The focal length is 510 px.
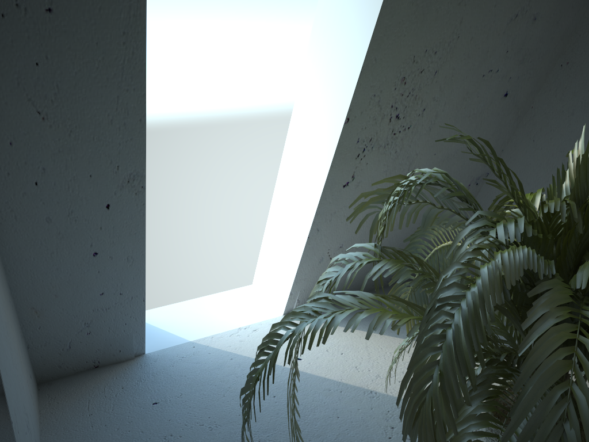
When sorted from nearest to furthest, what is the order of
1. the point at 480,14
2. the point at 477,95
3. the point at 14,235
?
the point at 14,235, the point at 480,14, the point at 477,95

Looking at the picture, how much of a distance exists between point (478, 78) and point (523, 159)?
536 millimetres

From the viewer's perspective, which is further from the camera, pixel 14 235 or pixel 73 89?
pixel 14 235

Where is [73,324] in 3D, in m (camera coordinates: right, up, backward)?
(-0.80, -0.38, -1.85)

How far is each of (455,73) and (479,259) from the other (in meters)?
1.18

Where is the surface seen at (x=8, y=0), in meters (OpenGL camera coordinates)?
(-0.59, 0.45, -1.04)

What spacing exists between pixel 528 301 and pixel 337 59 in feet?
3.39

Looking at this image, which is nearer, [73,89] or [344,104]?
[73,89]

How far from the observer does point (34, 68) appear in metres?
1.16

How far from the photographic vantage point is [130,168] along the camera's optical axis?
4.84 feet

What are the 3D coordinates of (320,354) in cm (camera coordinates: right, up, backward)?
(10, -53, -204)

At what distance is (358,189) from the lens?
79.8 inches

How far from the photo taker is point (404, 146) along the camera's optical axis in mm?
1961

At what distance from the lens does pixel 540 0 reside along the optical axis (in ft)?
5.65

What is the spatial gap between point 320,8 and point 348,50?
0.73 ft

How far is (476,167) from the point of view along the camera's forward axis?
2.30 metres

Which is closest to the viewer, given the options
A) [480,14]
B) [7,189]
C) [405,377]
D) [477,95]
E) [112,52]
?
[405,377]

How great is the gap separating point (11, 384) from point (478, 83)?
5.74 ft

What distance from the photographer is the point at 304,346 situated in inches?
35.4

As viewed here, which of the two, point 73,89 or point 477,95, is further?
point 477,95

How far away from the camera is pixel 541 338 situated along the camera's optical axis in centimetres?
73

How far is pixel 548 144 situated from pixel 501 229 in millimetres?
1440

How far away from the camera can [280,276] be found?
95.7 inches
